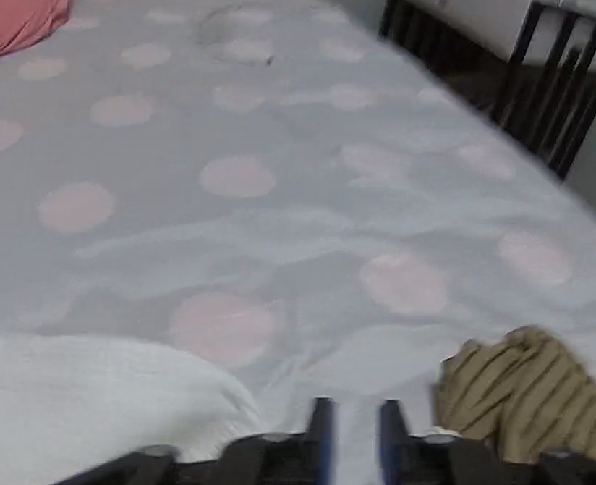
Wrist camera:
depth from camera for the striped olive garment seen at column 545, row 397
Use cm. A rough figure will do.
~27 centimeters.
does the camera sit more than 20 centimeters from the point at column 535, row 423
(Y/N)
Y.
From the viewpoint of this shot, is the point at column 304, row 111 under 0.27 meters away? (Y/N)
N.
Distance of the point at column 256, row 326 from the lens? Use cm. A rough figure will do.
~35 centimeters.
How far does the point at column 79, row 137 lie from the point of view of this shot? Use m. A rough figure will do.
~0.50 meters.
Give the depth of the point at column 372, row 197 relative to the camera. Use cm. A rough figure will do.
~48 centimeters.
